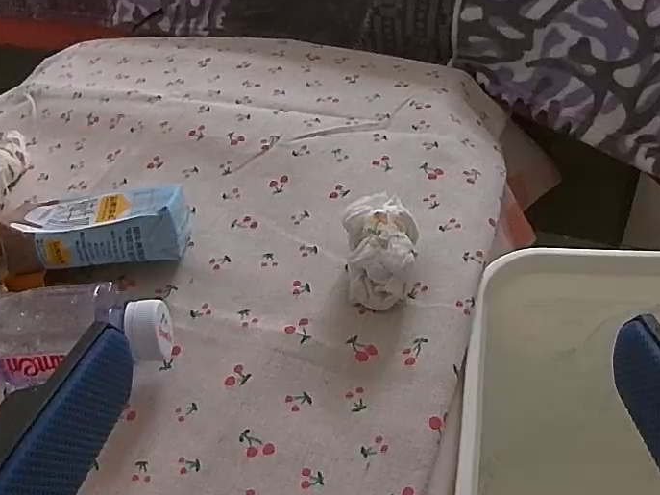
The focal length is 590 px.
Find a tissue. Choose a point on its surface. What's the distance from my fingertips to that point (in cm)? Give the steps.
Where the fingertips would meet: at (377, 326), depth ≈ 12.9 cm
Tissue: at (378, 249), depth ≈ 31.0 cm
Ahead = object depth − fingertip depth = 31.0 − 12.9 = 18.1 cm
Right of the fingertips ≈ 0.2 cm
Down from the fingertips ≈ 0.9 cm
Total distance = √(ahead² + right² + down²) = √(18.1² + 0.2² + 0.9²) = 18.1 cm
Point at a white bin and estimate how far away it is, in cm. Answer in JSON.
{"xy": [562, 439], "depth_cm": 36.9}
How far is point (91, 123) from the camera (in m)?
0.49
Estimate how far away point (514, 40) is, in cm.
54.5
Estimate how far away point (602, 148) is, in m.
0.52
